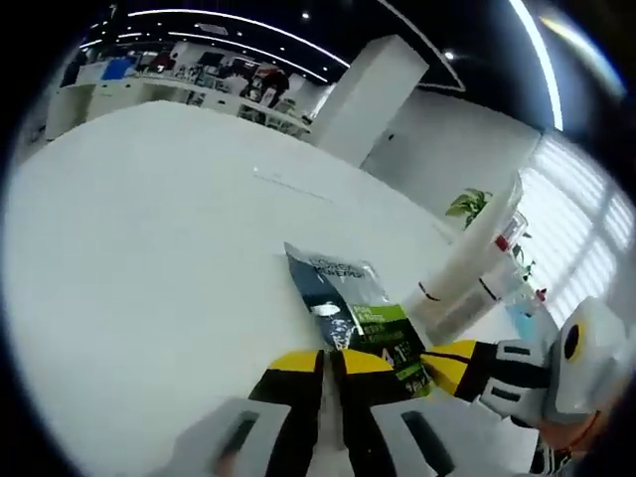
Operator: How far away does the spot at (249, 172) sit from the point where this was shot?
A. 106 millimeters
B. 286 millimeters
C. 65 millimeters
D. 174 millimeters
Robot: B. 286 millimeters
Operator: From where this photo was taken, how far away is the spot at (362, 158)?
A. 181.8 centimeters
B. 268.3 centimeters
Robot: B. 268.3 centimeters
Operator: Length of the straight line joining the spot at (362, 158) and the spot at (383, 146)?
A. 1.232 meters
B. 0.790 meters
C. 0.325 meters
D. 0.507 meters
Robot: B. 0.790 meters
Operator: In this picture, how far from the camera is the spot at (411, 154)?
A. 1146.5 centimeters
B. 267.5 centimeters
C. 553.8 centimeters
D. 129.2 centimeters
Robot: B. 267.5 centimeters
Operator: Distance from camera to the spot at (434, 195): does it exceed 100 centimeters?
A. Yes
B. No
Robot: A. Yes
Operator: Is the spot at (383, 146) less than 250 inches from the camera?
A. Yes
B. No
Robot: A. Yes
